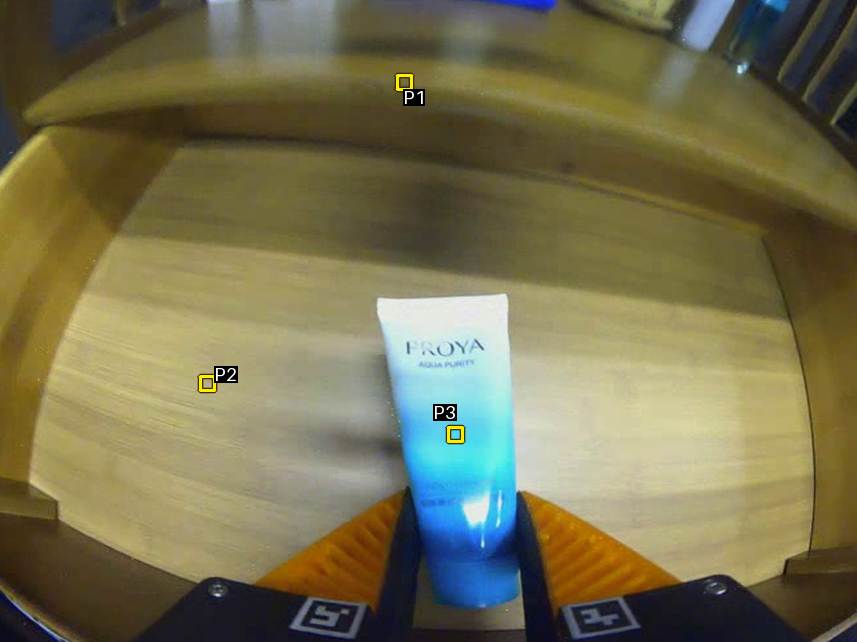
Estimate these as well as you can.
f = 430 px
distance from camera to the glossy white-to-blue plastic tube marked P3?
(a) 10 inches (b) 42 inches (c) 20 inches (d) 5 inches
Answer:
(d)
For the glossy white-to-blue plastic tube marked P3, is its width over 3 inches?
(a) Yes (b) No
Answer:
(b)
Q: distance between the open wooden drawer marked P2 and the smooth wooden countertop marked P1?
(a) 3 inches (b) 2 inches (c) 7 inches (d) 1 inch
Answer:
(c)
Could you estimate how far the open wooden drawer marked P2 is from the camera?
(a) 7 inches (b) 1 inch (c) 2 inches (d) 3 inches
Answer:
(a)
